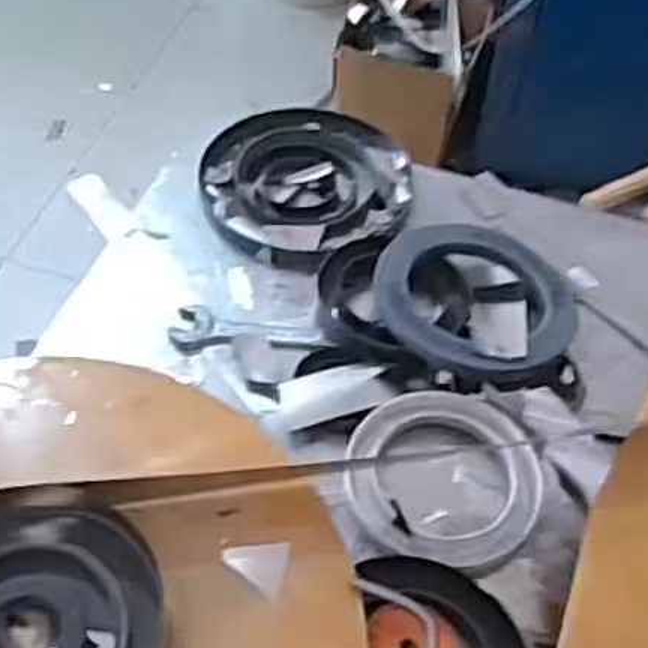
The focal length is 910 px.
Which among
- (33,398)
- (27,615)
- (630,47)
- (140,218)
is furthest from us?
(630,47)

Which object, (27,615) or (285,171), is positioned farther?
(285,171)

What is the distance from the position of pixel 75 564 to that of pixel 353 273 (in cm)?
34.4

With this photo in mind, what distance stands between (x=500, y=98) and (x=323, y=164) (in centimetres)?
103.1

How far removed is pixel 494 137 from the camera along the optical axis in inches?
70.89

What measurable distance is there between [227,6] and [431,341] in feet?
6.098

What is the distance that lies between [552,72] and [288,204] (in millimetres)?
1054

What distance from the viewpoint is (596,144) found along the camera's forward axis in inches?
68.41

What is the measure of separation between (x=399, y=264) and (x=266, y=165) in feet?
0.625

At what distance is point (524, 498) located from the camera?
2.070 ft

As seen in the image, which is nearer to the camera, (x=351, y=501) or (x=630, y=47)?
(x=351, y=501)

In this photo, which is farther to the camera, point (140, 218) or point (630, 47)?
point (630, 47)

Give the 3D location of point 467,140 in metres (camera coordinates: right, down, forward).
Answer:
(0.288, -0.371, 1.872)

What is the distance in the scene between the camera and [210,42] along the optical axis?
2302 millimetres

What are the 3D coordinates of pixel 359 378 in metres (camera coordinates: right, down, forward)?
(0.026, 0.041, 0.678)

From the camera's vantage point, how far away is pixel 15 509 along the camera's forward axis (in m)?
0.525

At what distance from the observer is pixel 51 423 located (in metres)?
0.591

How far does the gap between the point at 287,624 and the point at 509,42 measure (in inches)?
55.85

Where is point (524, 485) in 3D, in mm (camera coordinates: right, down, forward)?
(138, 112, 638)

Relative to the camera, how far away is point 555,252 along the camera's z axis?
0.789 meters

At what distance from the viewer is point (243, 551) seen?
542 millimetres

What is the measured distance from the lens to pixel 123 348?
2.302 ft

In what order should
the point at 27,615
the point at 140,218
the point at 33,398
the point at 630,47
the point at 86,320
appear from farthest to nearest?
1. the point at 630,47
2. the point at 140,218
3. the point at 86,320
4. the point at 33,398
5. the point at 27,615
